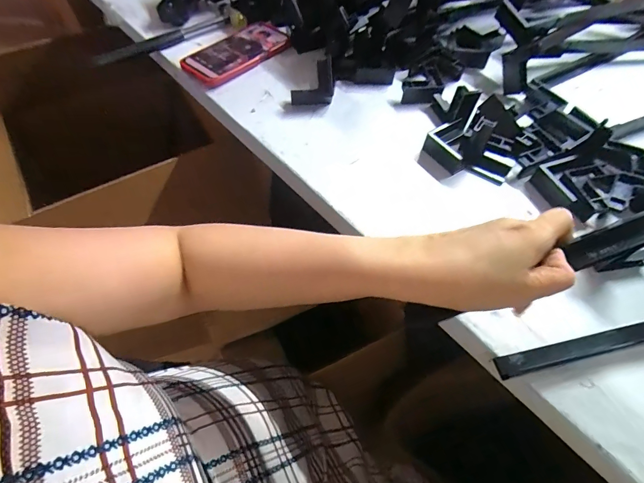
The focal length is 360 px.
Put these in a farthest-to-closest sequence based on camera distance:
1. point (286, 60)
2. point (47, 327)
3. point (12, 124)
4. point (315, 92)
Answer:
point (12, 124) > point (286, 60) > point (315, 92) > point (47, 327)

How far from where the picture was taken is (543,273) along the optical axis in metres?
0.241

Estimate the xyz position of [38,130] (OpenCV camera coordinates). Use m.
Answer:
(-0.704, -0.277, 0.885)

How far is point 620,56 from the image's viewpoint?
0.563 meters

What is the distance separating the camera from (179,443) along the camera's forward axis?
0.257 m

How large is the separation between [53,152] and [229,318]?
2.322ft

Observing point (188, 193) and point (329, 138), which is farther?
point (188, 193)

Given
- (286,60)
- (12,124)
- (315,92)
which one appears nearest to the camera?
(315,92)

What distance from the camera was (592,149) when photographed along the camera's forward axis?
406 millimetres

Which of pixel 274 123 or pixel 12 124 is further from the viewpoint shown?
pixel 12 124

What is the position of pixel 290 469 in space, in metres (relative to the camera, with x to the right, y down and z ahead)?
(-0.034, 0.252, 0.392)

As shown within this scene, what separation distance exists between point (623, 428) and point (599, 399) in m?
0.023

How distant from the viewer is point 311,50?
0.561 meters

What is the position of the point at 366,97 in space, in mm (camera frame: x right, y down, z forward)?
(65, -207, 512)

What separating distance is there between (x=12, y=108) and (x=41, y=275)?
881 mm

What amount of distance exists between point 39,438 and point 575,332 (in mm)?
395

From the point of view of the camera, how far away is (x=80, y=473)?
189 millimetres

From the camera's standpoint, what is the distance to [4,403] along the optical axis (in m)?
0.170

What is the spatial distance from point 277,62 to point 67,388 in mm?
499

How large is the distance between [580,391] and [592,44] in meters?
0.530

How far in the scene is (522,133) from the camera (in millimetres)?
428

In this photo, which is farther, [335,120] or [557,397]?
[335,120]

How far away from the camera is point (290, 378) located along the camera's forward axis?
55.5 cm
